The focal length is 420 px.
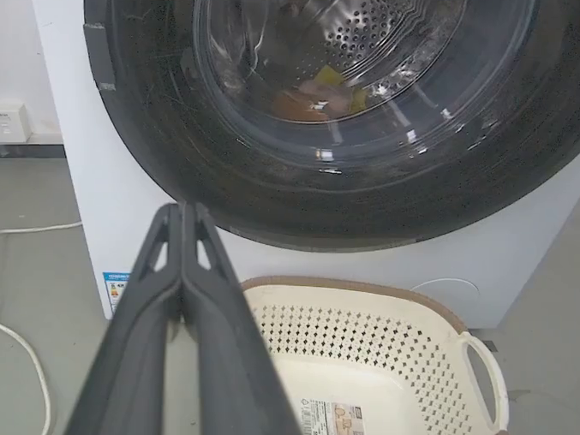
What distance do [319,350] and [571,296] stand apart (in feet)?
1.60

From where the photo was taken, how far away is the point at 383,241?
52.0 cm

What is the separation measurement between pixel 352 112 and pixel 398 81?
0.06 m

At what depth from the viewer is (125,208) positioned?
508 mm

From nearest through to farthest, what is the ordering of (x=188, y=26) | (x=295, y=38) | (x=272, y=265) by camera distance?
(x=188, y=26) < (x=295, y=38) < (x=272, y=265)

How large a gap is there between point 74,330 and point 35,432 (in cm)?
16.8

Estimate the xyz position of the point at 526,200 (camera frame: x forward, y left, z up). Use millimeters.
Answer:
(571, -277, 21)

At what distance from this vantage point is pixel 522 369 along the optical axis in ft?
2.40

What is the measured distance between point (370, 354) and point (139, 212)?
40.1cm

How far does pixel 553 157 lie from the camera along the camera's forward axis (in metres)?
0.47

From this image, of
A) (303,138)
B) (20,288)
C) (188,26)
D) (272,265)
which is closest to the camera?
(188,26)

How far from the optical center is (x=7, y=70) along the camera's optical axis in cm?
89.1

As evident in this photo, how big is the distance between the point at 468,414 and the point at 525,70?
0.37m

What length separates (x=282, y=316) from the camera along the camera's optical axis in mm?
634

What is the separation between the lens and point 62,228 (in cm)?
84.5

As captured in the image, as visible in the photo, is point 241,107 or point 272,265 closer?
point 241,107

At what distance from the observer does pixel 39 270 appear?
748 mm

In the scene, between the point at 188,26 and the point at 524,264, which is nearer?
the point at 188,26

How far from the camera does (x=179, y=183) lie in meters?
0.45

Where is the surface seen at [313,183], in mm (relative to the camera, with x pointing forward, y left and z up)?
(487, -24, 38)

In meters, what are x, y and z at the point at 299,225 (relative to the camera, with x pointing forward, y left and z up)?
(0.501, -0.009, -0.010)

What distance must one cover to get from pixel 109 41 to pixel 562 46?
0.40m
